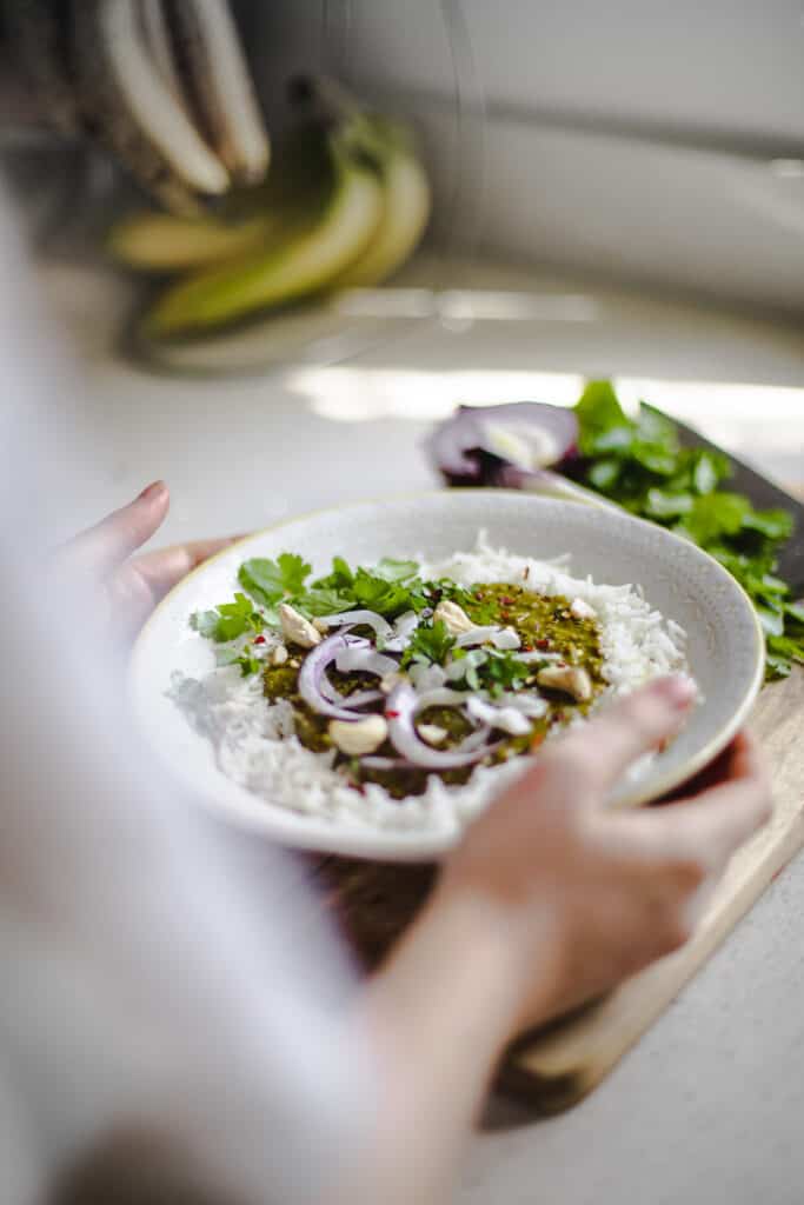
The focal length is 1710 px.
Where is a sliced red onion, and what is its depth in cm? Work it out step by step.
Location: (502, 440)
Endpoints: (429, 452), (578, 428)
Size in pixels = √((578 - 429)² + (452 - 428)²) = 151 px
Actual size ≈ 6.5 cm
Distance = focal length × actual size / size in pixels = 1710 × 6.5 / 151 = 73.6 cm
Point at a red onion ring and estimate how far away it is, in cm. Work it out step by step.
Location: (413, 743)
Endpoints: (386, 703), (458, 767)
Size in pixels = √((458 - 386)² + (767 - 703)²) = 96 px
Actual size ≈ 3.0 cm
Distance = focal length × actual size / size in pixels = 1710 × 3.0 / 96 = 53.4 cm
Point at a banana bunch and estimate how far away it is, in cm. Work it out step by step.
Location: (290, 221)
Endpoints: (143, 323), (414, 154)
Size in pixels = √((414 - 143)² + (323 - 154)²) = 319 px
Actual size ≈ 19.6 cm
Distance = focal length × actual size / size in pixels = 1710 × 19.6 / 319 = 105.1 cm
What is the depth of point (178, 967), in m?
0.522
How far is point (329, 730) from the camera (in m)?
0.544
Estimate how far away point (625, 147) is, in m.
1.076
